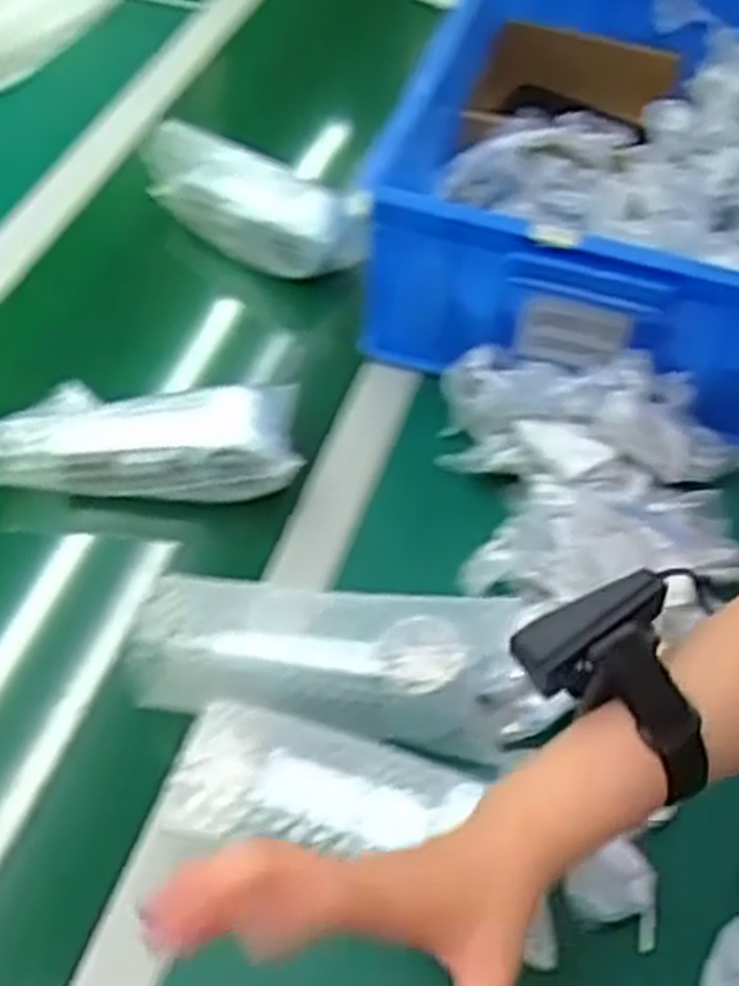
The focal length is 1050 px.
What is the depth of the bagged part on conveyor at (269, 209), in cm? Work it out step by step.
Opposite edges: (145, 164), (365, 253)
Actual size ≈ 20.9 cm
Size in the image = √((365 − 145)² + (253 − 164)²) = 237 px
Depth = focal length × actual size / size in the image = 1050 × 20.9 / 237 = 92.6 cm
